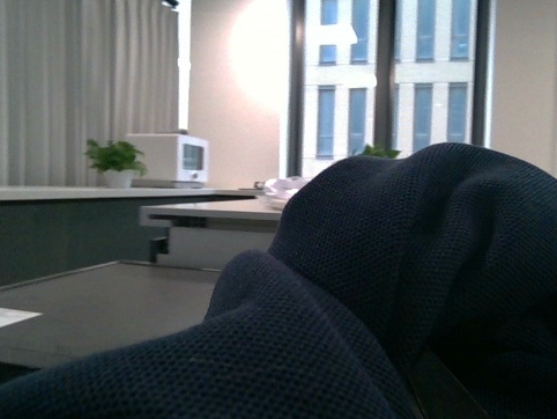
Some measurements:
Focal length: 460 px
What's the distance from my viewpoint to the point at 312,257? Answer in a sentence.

The distance from the camera to the point at 312,257 is 0.083 meters.

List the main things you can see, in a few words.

Dark fabric, grey surfaces, potted plant, white boxy appliance, curtain, windows

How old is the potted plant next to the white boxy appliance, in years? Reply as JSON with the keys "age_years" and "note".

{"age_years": null, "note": "The plant's age can't be told from the photo."}

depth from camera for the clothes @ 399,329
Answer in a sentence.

Along the camera's viewing axis, the clothes @ 399,329 are 0.076 meters out.

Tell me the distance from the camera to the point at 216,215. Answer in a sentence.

The camera depth at the point at 216,215 is 0.981 meters.

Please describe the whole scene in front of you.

A large piece of dark navy textured fabric fills much of the foreground, in front of a grey work surface. Behind it are a raised table, a long counter with a potted plant and a white boxy appliance, and a pale curtain. Tall windows at the back look out on a light-coloured building.

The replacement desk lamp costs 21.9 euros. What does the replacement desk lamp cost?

21.9 euros

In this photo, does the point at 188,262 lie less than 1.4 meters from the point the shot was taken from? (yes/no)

Yes

